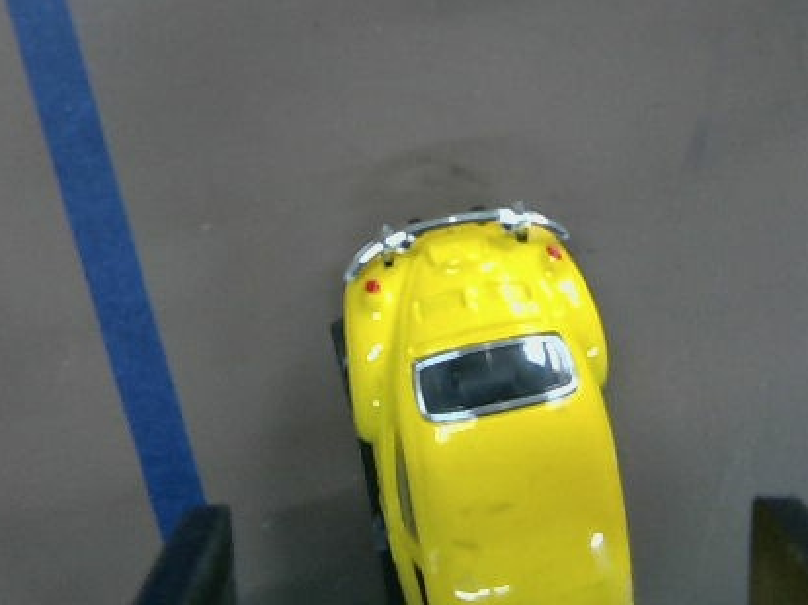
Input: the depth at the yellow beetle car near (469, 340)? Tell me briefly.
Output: About 15 cm.
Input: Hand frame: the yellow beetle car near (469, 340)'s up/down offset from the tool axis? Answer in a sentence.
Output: I'd say 4 cm up.
